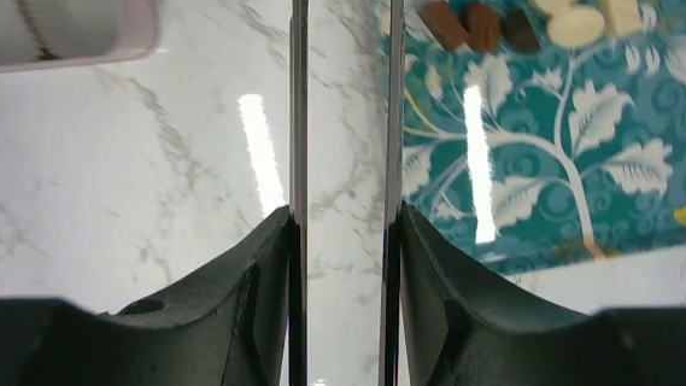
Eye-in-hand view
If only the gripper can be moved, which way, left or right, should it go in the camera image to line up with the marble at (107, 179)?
left
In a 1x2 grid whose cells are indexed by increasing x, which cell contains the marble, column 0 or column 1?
column 0
